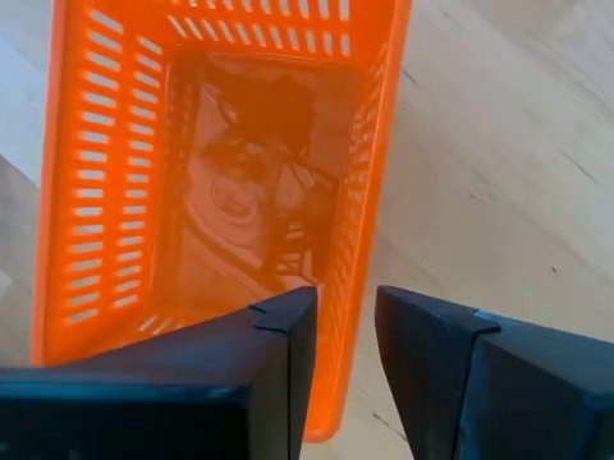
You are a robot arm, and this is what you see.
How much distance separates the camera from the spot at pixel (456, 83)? The depth is 178 mm.
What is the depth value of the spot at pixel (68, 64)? It's 144 mm away.
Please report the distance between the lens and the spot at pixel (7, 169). About 217 mm.
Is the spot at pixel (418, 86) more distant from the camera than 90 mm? Yes
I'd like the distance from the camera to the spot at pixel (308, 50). 178 mm or so.
